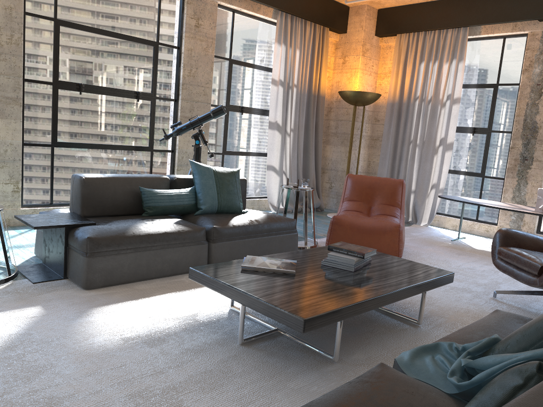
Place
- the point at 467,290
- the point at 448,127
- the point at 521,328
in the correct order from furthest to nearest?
the point at 448,127, the point at 467,290, the point at 521,328

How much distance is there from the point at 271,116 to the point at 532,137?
3.42 m

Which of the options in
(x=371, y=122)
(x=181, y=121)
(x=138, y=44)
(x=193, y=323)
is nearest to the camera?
(x=193, y=323)

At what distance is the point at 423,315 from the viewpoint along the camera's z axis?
2.95 metres

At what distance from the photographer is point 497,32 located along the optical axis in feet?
20.4

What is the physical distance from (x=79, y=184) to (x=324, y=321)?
2289 millimetres

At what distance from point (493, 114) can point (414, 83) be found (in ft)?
3.92

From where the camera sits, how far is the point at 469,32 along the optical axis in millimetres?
6479

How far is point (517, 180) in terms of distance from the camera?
20.1 ft

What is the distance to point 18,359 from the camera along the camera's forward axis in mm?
2131

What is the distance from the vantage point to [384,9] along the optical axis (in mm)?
7239

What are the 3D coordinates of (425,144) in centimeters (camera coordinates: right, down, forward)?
(221, -85, 676)

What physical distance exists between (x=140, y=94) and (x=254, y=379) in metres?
4.15

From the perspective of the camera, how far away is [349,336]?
8.86 ft

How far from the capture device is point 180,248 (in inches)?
139

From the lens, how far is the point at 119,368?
213 centimetres

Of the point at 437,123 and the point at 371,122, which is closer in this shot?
the point at 437,123

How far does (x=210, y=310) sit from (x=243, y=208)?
1822 millimetres

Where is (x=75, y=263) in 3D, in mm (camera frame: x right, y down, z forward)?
(-1314, 404, 3154)

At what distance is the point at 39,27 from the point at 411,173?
508 cm

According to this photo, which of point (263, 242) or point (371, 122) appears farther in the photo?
point (371, 122)

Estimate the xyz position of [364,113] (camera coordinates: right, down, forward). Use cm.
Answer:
(133, -130, 676)

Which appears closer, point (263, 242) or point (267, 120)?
point (263, 242)
